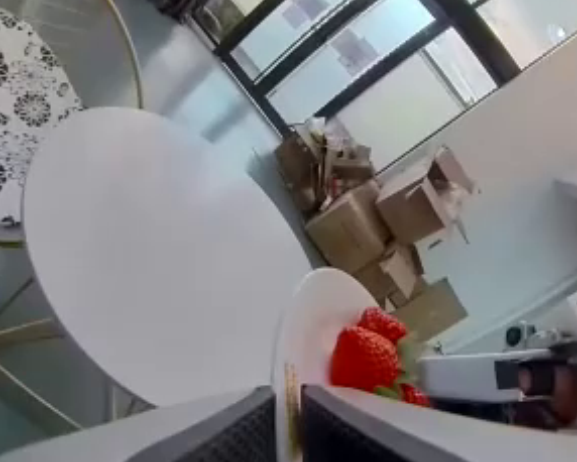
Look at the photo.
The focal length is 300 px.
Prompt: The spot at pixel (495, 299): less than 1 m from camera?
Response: nope

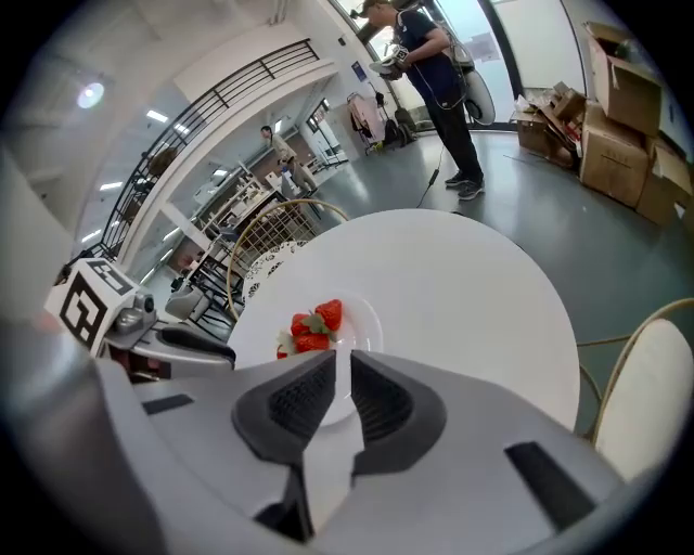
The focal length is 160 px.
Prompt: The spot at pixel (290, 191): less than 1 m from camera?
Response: nope

